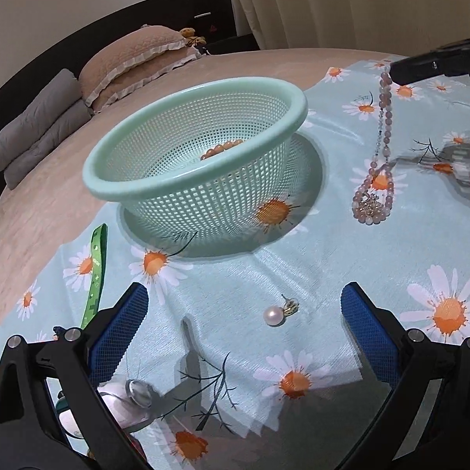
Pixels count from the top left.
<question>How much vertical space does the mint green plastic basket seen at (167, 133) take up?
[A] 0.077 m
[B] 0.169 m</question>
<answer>A</answer>
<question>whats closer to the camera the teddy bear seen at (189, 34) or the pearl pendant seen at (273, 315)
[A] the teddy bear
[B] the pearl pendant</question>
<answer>B</answer>
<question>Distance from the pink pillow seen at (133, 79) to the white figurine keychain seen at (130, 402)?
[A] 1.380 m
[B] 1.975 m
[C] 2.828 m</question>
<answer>A</answer>
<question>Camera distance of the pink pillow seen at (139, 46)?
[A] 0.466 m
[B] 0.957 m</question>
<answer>B</answer>
